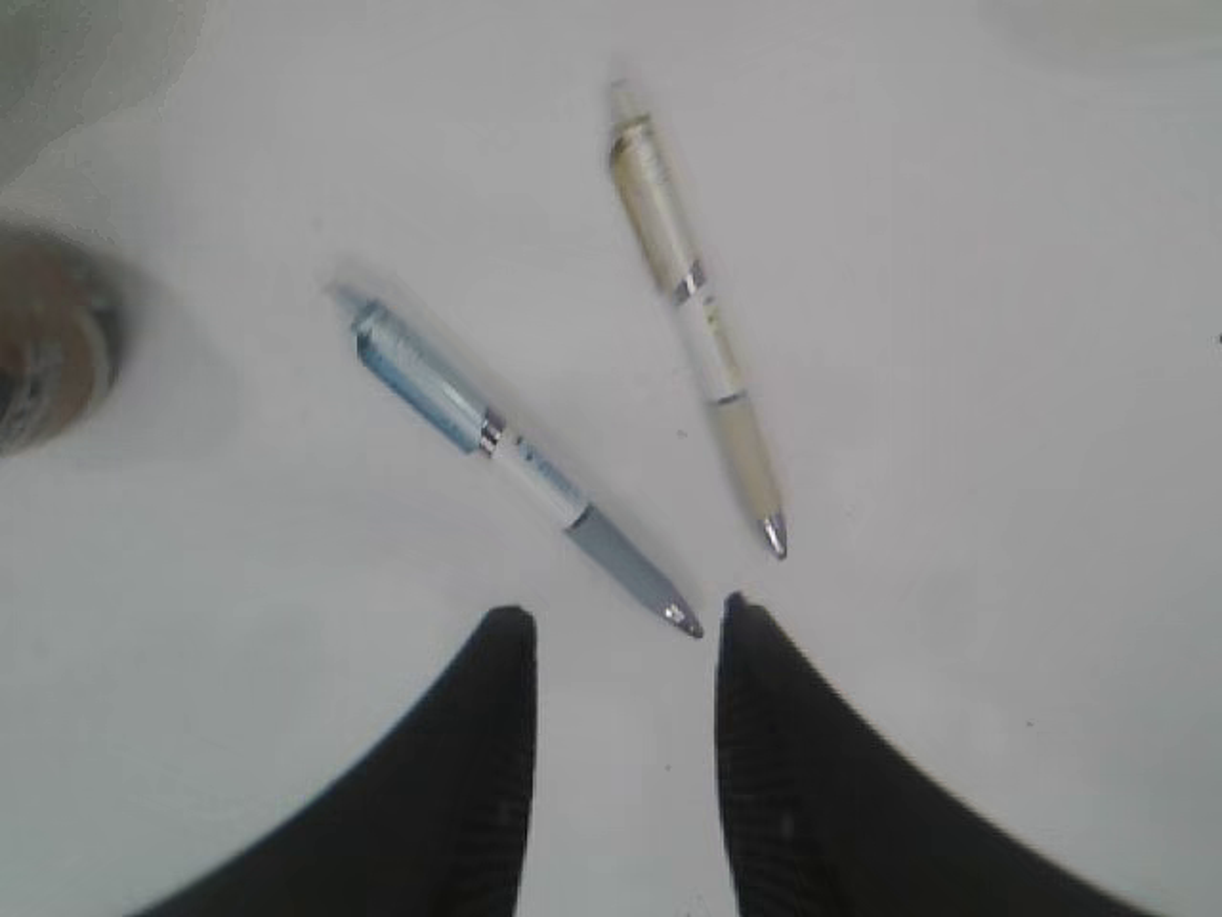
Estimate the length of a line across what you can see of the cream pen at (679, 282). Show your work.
Real size ≈ 14.6 cm
Endpoints: (611, 92), (778, 557)
Apparent size = √((778 - 611)² + (557 - 92)²) = 494 px
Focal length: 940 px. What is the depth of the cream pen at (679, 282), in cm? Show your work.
Depth = focal length · real size / apparent size = 940 · 14.6 / 494 = 27.8 cm
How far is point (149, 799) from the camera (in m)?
0.268
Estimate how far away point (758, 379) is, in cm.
28.4
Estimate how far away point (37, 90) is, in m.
0.239
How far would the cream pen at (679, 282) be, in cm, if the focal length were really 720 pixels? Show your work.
Depth = focal length · real size / apparent size = 720 · 14.6 / 494 = 21.3 cm
